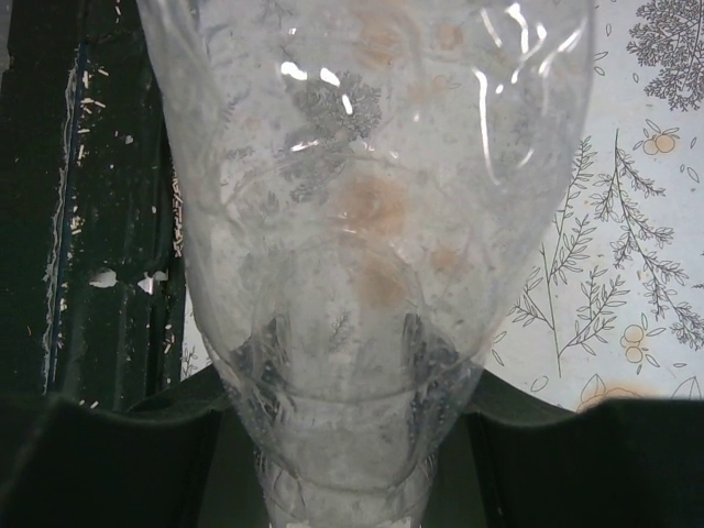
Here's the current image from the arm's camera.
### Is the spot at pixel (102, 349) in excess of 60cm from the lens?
No.

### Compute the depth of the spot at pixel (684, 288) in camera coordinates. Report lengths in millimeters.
220mm.

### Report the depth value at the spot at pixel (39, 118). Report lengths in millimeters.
285mm.

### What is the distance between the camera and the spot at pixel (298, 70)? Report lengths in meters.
0.260m.

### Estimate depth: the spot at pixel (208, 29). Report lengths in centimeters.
26.8cm.

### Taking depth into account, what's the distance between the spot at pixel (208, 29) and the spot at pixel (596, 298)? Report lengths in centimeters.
27.7cm.

